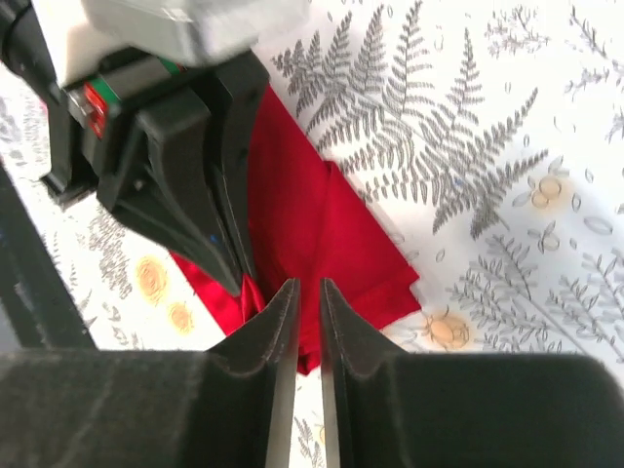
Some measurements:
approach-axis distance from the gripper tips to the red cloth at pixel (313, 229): 68 mm
